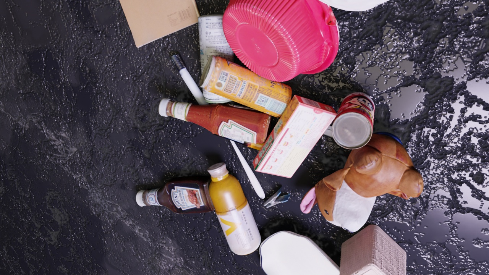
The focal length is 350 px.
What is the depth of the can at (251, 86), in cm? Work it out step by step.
Edge pixels: (203, 69), (287, 104)
Real size ≈ 15.0 cm
Apparent size = sqrt((287 - 203)^2 + (104 - 69)^2) = 91 px
Depth = focal length * real size / apparent size = 350 * 15.0 / 91 = 57.7 cm
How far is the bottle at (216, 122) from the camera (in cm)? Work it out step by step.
Edge pixels: (158, 107), (267, 131)
Real size ≈ 20.4 cm
Apparent size = sqrt((267 - 158)^2 + (131 - 107)^2) = 112 px
Depth = focal length * real size / apparent size = 350 * 20.4 / 112 = 63.7 cm
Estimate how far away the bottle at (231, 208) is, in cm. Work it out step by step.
Edge pixels: (214, 164), (250, 253)
Real size ≈ 19.3 cm
Apparent size = sqrt((250 - 214)^2 + (253 - 164)^2) = 96 px
Depth = focal length * real size / apparent size = 350 * 19.3 / 96 = 70.4 cm
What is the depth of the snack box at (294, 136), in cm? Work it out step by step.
Edge pixels: (317, 102), (271, 174)
Real size ≈ 14.8 cm
Apparent size = sqrt((317 - 271)^2 + (174 - 102)^2) = 85 px
Depth = focal length * real size / apparent size = 350 * 14.8 / 85 = 60.9 cm
